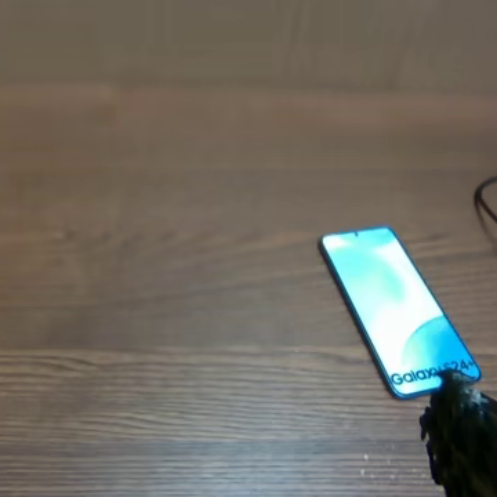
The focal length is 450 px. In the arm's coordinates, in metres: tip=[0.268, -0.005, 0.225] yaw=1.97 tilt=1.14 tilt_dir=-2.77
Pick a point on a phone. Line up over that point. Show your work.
Phone: at (414, 344)
Going straight down, the gripper lands: below the picture
Offset right in the picture ≈ 0.196 m
Offset up in the picture ≈ 0.132 m
Picture right, in the arm's axes = (cos(yaw), sin(yaw)) = (cos(1.97), sin(1.97)) = (-0.389, 0.921)
Picture up, in the arm's axes = (-sin(yaw), cos(yaw)) = (-0.921, -0.389)
Move = offset right × picture right + offset up × picture up = 0.196 × (-0.389, 0.921) + 0.132 × (-0.921, -0.389) = (-0.198, 0.129) m
Goal = tip + move = (0.268, -0.005) + (-0.198, 0.129) = (0.070, 0.124) m
Length of the move = √((-0.198)² + 0.129²) = 0.236 m
Lined up to begin with (within 0.02 m)? 0.236 ≥ 0.02, so no
